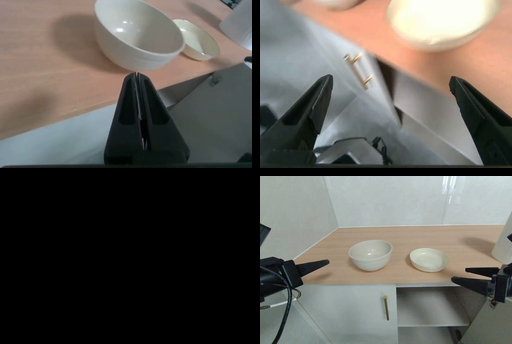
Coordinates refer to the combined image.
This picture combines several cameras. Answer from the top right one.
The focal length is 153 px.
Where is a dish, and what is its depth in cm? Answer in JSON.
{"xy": [443, 21], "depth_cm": 22.5}
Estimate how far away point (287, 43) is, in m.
0.631
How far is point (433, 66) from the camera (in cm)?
19.8
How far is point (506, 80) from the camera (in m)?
0.164
